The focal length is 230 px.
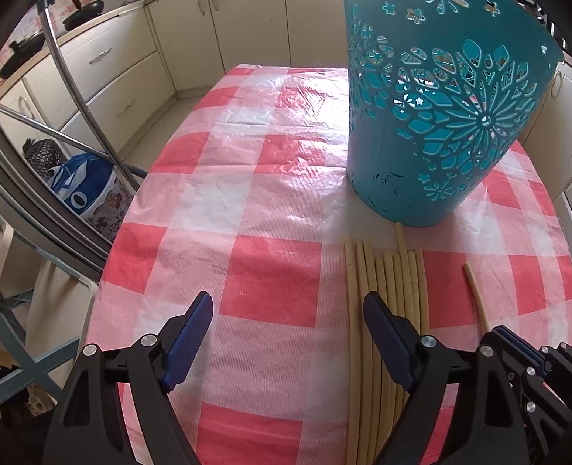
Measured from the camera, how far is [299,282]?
0.133 meters

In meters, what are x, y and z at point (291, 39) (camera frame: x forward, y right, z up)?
(0.780, 0.028, 0.903)

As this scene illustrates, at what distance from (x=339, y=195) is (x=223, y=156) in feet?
0.352

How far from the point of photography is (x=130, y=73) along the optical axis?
72.1 cm

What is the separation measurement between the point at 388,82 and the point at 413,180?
0.057m

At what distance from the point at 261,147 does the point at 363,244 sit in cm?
12.3

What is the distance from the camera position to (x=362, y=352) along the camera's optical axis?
11.0cm

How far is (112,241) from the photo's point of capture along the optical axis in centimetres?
54.5

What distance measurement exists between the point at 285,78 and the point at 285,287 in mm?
292

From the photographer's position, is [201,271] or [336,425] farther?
[201,271]

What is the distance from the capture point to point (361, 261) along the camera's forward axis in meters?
0.136

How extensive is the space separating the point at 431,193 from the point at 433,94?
64 mm

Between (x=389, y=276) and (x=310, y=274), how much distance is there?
0.050 meters

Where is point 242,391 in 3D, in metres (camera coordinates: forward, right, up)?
(0.100, -0.024, -0.086)

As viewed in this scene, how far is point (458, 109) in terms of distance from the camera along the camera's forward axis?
0.063 metres

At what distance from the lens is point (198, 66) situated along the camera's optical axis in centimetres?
95.6

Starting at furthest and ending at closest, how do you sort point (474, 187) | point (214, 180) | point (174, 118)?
point (174, 118) → point (214, 180) → point (474, 187)

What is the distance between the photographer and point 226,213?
160mm

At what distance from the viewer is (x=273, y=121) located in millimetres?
215

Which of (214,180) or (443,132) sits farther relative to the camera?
(214,180)

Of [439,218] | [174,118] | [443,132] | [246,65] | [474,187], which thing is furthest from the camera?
[174,118]

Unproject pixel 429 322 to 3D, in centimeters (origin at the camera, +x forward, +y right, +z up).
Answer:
(11.2, 8.9, -5.6)

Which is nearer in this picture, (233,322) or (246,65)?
(233,322)
